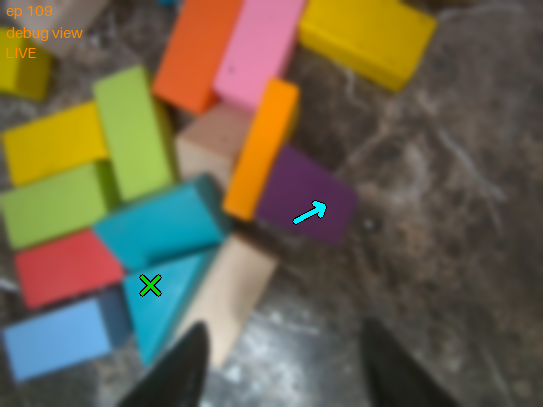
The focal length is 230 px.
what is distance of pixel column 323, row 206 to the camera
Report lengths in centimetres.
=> 10.6 cm
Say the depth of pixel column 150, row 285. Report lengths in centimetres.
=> 11.0 cm
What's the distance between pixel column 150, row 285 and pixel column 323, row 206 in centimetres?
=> 8.8 cm
